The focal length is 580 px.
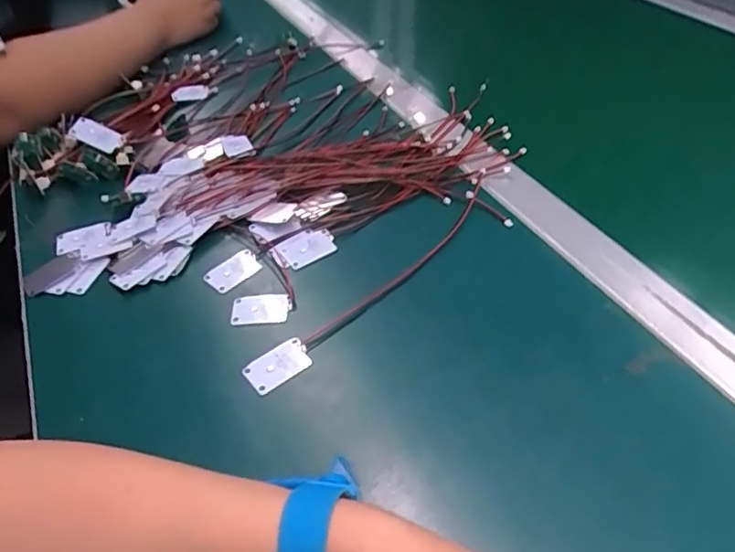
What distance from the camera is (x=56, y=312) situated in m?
0.397

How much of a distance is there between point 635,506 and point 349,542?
0.146 m

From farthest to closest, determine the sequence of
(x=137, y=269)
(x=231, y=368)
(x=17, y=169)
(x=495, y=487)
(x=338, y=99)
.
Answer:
(x=338, y=99) → (x=17, y=169) → (x=137, y=269) → (x=231, y=368) → (x=495, y=487)

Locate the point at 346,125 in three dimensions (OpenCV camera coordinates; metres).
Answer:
(-0.019, -0.140, 0.543)

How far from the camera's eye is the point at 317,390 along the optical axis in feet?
1.112

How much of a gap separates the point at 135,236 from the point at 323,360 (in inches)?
7.11

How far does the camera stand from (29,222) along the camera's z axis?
45.5 cm

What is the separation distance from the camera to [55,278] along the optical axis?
400mm

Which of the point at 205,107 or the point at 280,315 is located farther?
the point at 205,107

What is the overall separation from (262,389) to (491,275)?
0.169m

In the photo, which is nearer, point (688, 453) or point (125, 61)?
point (688, 453)

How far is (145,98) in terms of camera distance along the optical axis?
56.7cm

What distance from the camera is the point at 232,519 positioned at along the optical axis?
0.223m

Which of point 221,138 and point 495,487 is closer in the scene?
point 495,487

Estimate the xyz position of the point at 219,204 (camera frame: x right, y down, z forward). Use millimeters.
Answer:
(-113, -55, 445)

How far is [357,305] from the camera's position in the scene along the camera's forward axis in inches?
14.87

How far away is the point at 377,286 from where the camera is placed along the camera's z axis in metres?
0.393

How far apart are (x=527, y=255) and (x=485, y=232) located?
0.117ft

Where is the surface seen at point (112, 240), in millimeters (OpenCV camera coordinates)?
(-188, -26, 430)

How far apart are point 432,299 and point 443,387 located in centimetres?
7.1

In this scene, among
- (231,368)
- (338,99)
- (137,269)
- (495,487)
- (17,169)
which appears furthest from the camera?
(338,99)

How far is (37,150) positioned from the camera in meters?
0.488

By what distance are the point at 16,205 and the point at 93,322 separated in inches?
6.61
